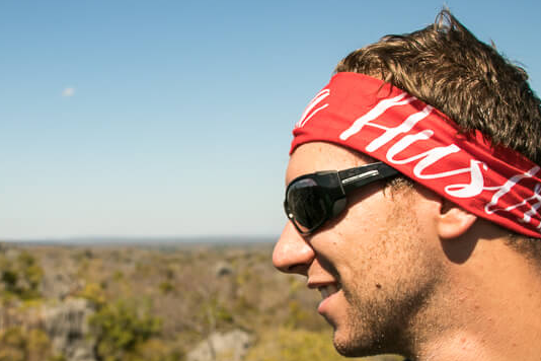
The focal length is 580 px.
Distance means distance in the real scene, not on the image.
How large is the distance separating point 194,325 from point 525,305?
2464cm

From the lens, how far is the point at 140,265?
163 ft

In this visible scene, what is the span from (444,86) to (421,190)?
0.68 ft

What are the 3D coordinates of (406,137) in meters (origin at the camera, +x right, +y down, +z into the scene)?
(0.25, -0.08, 1.16)

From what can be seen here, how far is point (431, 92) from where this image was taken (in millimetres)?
1196

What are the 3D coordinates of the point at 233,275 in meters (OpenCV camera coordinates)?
(-3.01, 7.66, 46.20)

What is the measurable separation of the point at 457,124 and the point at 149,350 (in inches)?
1071

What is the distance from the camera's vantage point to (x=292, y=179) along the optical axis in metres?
1.25

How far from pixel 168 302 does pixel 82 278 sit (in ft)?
47.2

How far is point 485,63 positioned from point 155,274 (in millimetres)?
45131

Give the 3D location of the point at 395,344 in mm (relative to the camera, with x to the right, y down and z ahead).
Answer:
(249, 332, 1185)

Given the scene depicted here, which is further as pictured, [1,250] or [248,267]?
[1,250]

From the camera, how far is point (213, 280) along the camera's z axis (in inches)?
1432

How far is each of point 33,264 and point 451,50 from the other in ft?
164

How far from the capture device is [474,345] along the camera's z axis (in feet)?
3.80

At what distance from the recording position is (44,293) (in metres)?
38.3

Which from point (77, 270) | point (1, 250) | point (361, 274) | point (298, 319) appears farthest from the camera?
point (1, 250)

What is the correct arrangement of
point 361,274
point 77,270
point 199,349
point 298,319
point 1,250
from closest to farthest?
point 361,274 → point 199,349 → point 298,319 → point 77,270 → point 1,250

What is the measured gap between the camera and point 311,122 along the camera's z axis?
49.5 inches

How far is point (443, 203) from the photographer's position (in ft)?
3.79

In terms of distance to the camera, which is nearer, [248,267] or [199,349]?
[199,349]

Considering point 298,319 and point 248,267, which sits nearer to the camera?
point 298,319

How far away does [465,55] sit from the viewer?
1.24 meters
